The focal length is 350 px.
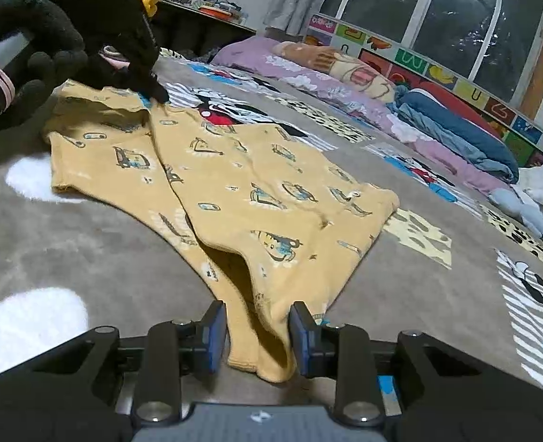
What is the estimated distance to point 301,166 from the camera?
1.301 ft

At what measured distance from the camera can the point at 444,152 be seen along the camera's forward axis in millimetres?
1193

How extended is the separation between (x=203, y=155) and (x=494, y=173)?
125.5 centimetres

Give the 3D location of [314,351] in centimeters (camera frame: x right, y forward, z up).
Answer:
(1.3, 9.7, -3.8)

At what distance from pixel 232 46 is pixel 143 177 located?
5.349ft

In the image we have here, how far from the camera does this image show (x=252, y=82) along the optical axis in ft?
3.409

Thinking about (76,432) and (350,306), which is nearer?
(76,432)

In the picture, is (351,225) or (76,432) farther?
(351,225)

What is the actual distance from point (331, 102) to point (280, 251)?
1226mm

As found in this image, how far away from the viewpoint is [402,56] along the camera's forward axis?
1595 millimetres

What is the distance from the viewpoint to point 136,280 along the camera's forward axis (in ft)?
0.530

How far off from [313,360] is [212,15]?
6.329 ft

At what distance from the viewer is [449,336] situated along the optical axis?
0.220 metres

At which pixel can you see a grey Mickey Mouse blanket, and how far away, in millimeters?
[442, 285], 290 millimeters

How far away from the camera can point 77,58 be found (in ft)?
0.705

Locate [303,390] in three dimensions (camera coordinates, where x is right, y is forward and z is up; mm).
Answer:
(15, 142, -74)

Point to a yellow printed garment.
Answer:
(243, 191)

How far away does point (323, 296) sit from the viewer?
0.179m

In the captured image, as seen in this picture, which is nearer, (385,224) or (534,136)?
(385,224)
